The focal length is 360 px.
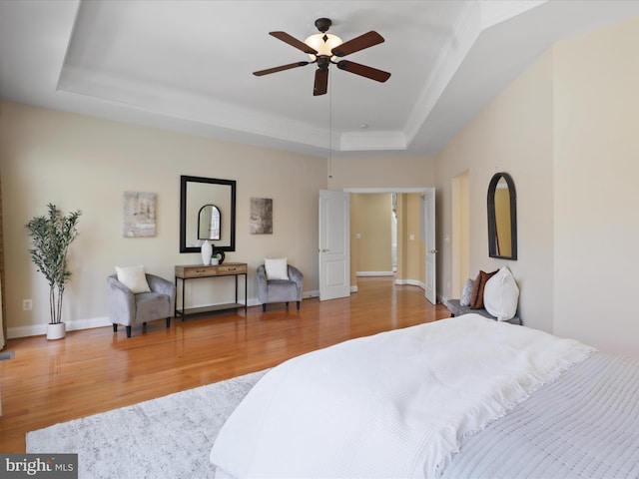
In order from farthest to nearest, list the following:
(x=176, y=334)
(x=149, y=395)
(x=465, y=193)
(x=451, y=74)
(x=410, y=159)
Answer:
1. (x=410, y=159)
2. (x=465, y=193)
3. (x=176, y=334)
4. (x=451, y=74)
5. (x=149, y=395)

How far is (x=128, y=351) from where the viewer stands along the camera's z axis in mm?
3723

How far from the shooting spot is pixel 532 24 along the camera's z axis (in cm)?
268

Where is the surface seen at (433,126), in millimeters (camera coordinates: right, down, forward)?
(1625, -1611, 5121)

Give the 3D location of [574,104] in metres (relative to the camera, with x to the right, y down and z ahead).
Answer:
(2.03, -1.08, 2.87)

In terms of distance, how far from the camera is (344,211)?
699cm

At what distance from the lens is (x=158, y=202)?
5188 mm

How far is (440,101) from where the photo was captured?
4188 millimetres

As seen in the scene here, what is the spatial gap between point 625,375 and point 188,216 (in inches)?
205

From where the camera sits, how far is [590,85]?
2797 millimetres

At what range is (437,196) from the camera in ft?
22.3

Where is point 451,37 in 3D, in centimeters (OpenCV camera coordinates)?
(121, -185, 330)

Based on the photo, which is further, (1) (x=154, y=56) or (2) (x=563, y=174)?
(1) (x=154, y=56)

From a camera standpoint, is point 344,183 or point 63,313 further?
point 344,183

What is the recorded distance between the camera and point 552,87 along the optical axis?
2.98 m

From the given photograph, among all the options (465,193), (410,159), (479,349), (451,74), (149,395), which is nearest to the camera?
(479,349)

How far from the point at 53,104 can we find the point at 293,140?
3177 mm

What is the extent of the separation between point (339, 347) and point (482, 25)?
8.66 ft

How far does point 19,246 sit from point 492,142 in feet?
18.6

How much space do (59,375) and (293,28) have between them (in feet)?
12.0

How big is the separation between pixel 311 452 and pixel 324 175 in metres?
6.26

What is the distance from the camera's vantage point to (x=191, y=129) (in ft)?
17.2

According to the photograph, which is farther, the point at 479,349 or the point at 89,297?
the point at 89,297
